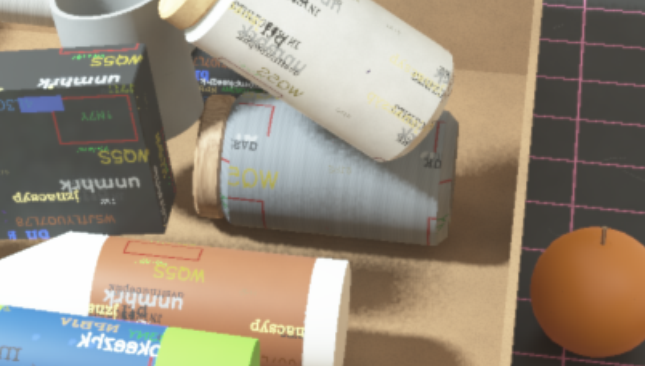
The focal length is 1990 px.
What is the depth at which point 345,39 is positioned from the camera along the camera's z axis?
39.31 inches

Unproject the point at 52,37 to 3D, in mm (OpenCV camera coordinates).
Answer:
(-175, -94, 1284)

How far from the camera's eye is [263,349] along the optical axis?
0.970 metres

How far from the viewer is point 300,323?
3.173 feet

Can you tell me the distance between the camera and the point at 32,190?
1000 mm

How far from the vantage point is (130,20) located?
3.383ft

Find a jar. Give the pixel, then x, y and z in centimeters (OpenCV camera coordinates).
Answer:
(318,175), at (-0.2, -0.4, 107.1)

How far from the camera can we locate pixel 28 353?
864 millimetres

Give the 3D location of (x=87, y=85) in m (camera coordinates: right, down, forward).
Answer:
(-0.113, -0.047, 0.957)

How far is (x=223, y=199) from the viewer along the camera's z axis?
108.8 cm

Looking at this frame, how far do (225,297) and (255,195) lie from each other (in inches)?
4.66

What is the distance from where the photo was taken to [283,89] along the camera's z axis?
101.1 cm
